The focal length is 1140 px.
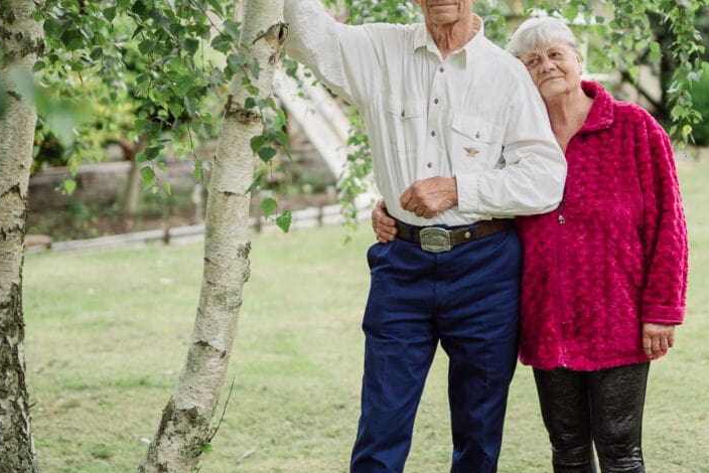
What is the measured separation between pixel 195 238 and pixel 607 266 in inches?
343

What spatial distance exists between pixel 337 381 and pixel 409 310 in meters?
3.08

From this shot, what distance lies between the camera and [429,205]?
3244mm

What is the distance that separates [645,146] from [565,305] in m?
0.53

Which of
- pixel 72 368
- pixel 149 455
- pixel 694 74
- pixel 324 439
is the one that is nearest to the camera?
pixel 149 455

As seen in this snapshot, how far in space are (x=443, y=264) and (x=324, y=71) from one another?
0.68m

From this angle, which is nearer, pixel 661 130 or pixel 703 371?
pixel 661 130

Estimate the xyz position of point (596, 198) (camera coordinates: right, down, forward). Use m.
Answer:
(0.72, -0.11, 3.39)

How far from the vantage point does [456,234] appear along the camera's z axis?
10.9 ft

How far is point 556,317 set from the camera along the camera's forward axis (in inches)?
133

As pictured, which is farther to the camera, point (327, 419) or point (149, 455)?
point (327, 419)

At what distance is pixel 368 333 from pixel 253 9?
1.04 m

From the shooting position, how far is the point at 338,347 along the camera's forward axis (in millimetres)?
7183

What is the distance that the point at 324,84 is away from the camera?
361cm

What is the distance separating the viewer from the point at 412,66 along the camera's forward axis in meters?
3.41

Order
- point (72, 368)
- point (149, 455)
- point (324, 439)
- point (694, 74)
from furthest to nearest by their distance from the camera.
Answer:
point (72, 368), point (324, 439), point (694, 74), point (149, 455)

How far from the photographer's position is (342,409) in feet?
19.3

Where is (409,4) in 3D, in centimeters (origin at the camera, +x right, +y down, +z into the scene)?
(23, -98, 485)

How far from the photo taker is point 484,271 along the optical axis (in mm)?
3339

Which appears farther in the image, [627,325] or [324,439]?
[324,439]

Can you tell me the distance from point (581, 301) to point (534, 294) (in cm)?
14

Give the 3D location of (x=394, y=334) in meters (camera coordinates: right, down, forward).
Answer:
(0.12, 0.29, 3.37)

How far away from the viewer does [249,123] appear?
302cm
